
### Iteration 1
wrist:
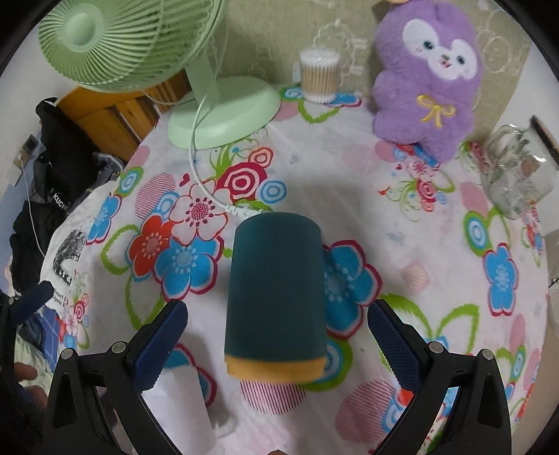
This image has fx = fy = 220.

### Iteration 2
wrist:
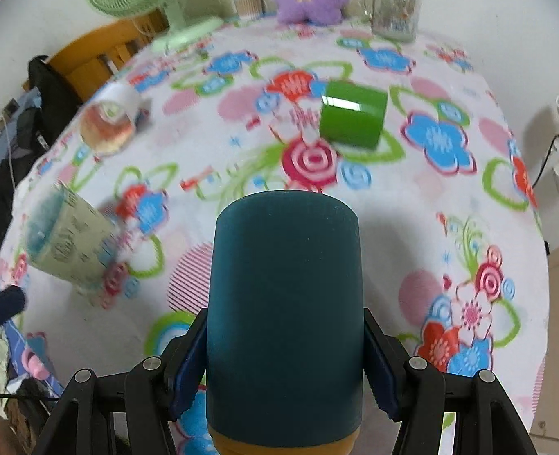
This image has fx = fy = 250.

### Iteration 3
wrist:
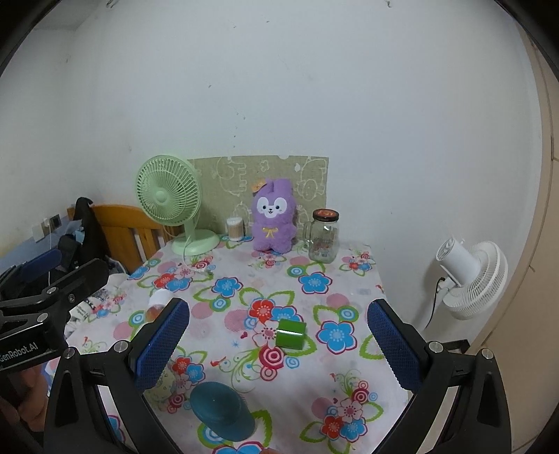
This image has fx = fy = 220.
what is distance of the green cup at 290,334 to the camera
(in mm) The z-distance from the camera to the green cup at 290,334 is 332 millimetres.
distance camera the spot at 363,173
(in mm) From the viewpoint of this photo, the spot at 363,173 is 616 millimetres away.
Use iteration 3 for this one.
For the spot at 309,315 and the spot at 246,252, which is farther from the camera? Out of the spot at 309,315 and the spot at 246,252, the one further from the camera is the spot at 246,252.
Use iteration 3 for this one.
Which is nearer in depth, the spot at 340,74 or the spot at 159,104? Weighing the spot at 340,74 against the spot at 159,104 for camera distance, the nearer is the spot at 340,74.
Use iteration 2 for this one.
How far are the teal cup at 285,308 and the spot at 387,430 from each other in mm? The 3D distance between the teal cup at 285,308 and the spot at 387,430 comes to 115 millimetres.
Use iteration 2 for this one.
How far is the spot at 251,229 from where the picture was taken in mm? The z-distance from the camera to the spot at 251,229 is 89 millimetres.
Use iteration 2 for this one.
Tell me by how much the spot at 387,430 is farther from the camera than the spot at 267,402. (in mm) How much farther the spot at 387,430 is than the spot at 267,402 from the camera: 38 millimetres.
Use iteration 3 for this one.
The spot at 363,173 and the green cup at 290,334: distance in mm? The straight-line distance between the spot at 363,173 and the green cup at 290,334 is 524 millimetres.
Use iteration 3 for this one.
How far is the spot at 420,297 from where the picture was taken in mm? The range from the camera to the spot at 420,297 is 762 millimetres.
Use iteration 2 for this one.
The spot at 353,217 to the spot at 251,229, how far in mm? The distance from the spot at 353,217 to the spot at 251,229 is 41 millimetres.
